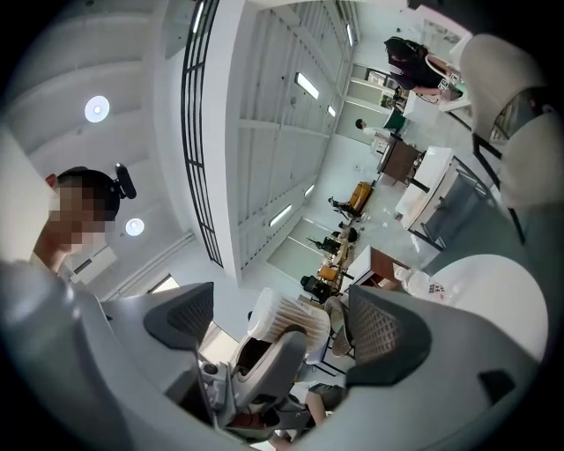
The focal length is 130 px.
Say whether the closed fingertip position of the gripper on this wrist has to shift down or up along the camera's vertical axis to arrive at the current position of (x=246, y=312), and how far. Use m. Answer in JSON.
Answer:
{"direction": "down", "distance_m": 2.484}

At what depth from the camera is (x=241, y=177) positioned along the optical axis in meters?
2.197

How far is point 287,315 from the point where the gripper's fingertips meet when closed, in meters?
0.039

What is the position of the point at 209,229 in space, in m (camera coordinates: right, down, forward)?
(-1.722, 0.206, 3.042)

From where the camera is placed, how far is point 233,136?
133.2cm

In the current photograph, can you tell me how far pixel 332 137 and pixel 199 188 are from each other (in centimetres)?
562.4

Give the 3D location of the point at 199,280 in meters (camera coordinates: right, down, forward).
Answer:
(-2.495, 1.860, 3.594)

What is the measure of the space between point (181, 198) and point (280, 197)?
2.833 metres

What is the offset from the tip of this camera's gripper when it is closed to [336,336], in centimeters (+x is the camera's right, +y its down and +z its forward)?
(60.6, 116.7, 98.1)

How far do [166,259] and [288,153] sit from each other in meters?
5.183

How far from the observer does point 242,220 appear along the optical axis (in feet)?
9.427

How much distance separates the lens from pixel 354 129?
4.513m

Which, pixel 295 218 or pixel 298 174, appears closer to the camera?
pixel 298 174

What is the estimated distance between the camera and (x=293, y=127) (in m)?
2.422

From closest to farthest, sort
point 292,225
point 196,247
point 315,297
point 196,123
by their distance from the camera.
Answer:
point 196,123
point 315,297
point 196,247
point 292,225

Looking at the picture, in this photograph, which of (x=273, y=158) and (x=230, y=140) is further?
(x=273, y=158)

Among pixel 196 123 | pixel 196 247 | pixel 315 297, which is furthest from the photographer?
pixel 196 247

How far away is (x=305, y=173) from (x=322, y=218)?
242.2 cm

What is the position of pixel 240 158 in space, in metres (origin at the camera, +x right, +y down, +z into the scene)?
(-0.626, -0.987, 1.958)

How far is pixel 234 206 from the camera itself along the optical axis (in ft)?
6.516

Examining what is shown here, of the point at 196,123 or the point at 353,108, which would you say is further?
the point at 353,108

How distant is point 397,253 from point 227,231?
2.936m

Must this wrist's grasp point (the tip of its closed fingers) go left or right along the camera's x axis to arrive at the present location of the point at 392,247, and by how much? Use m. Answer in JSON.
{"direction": "right", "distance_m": 2.096}

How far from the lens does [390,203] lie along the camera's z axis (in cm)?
283.4

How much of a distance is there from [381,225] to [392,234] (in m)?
0.783

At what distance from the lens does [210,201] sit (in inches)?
81.39

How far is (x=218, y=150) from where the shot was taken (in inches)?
55.22
